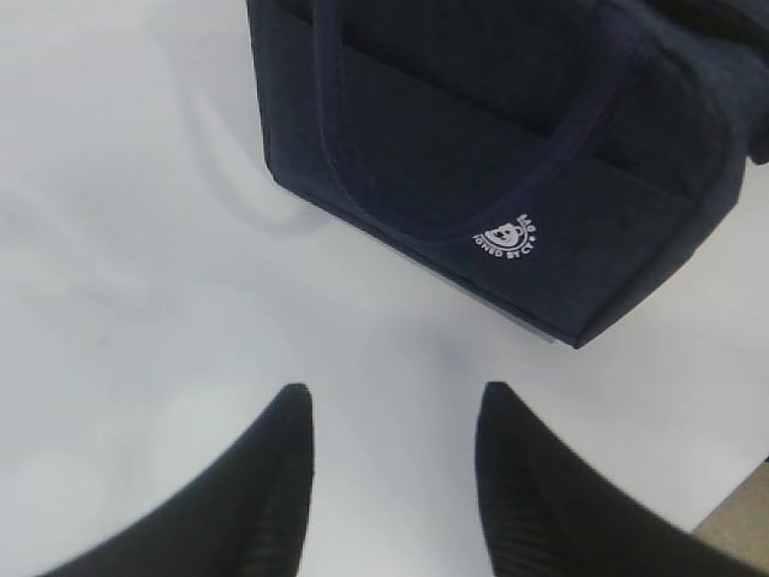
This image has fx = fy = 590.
### Is the white logo at pixel (511, 241) inside a full-height crop that spans from the image's left edge to the gripper?
no

### In a left-right mirrored copy of this photo, which side shows the bag at pixel (548, 150), right or left?
left

### A card covers exactly one half of the image, left or right. Which half must it be if the part of the bag at pixel (548, 150) is hidden?
right

### Poking the white logo at pixel (511, 241) so it moves toward the image's vertical centre line: left or right side?
right

